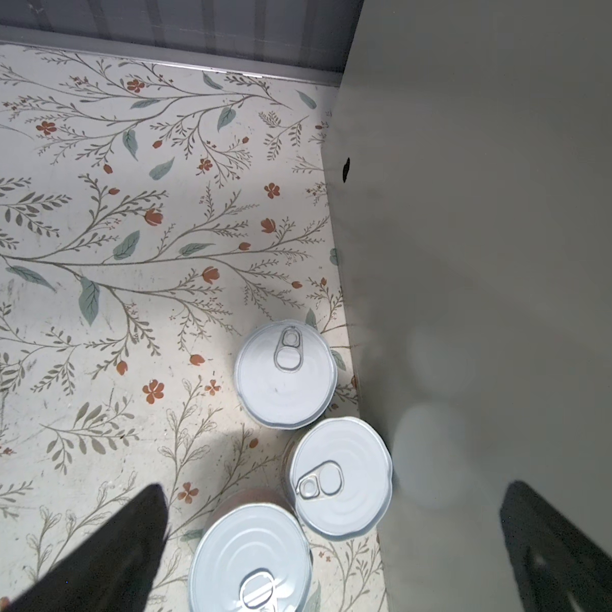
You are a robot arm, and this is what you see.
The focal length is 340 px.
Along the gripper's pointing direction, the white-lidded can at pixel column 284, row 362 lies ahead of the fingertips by 15 centimetres.
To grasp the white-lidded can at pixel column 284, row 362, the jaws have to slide left.
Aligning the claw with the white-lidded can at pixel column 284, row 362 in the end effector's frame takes 3 centimetres to the left and 6 centimetres down.
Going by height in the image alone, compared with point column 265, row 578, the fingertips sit higher.
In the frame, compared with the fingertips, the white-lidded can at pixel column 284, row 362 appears higher.
